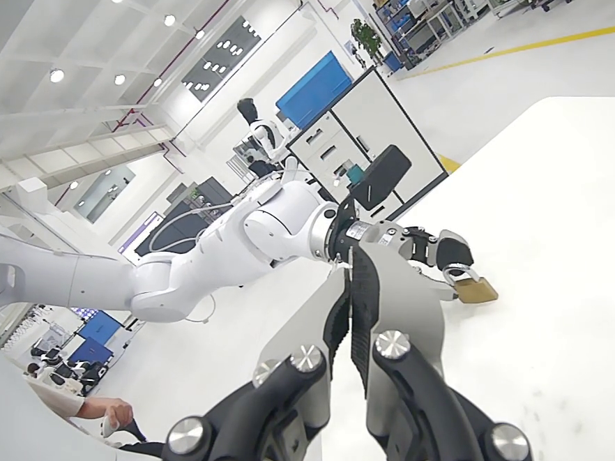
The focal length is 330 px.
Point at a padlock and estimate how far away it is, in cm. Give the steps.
Pixel: (476, 291)
Edge pixels: (451, 263), (483, 302)
Size in pixels = √((483 − 451)² + (302 − 263)²) = 50 px
True size ≈ 5.7 cm
Distance = focal length × true size ÷ size in pixels = 330 × 5.7 ÷ 50 = 37.6 cm
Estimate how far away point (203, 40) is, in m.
5.587
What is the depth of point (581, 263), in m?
0.320
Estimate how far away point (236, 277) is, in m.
0.481
